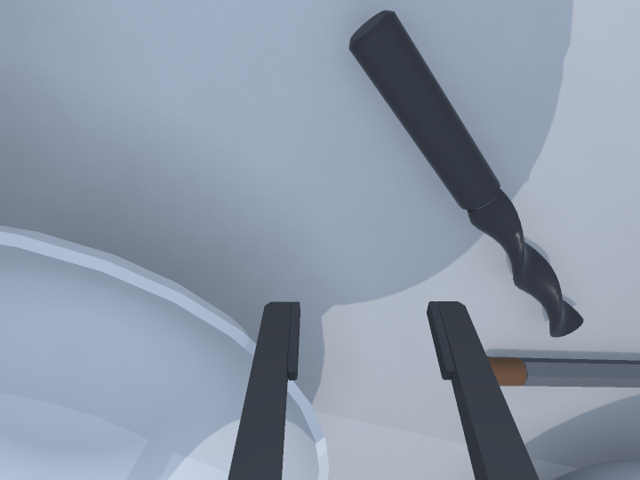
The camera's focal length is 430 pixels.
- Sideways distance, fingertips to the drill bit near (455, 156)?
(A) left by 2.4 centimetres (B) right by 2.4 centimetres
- (B) right by 2.4 centimetres
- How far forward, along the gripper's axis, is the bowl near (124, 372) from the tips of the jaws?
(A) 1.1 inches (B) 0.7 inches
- (B) 0.7 inches
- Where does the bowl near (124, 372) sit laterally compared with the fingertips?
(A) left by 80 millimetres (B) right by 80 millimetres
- (A) left by 80 millimetres
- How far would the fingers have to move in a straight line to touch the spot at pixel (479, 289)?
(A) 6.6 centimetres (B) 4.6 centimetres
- (A) 6.6 centimetres
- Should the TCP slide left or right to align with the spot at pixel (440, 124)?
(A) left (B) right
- (B) right
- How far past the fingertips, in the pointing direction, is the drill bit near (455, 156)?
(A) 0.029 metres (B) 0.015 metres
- (A) 0.029 metres
